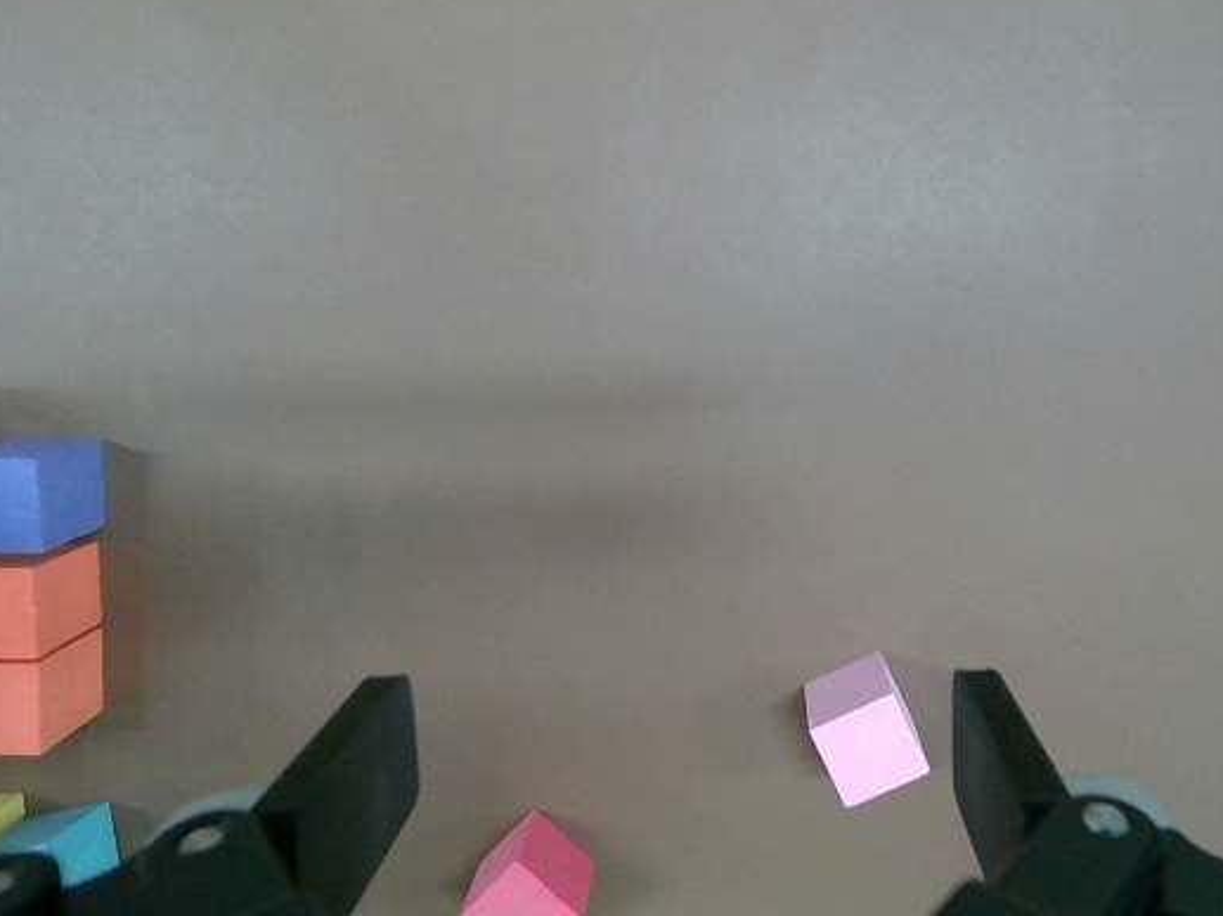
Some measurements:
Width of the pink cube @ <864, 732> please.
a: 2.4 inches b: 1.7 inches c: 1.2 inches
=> a: 2.4 inches
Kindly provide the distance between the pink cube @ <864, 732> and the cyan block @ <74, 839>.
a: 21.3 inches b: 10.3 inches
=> a: 21.3 inches
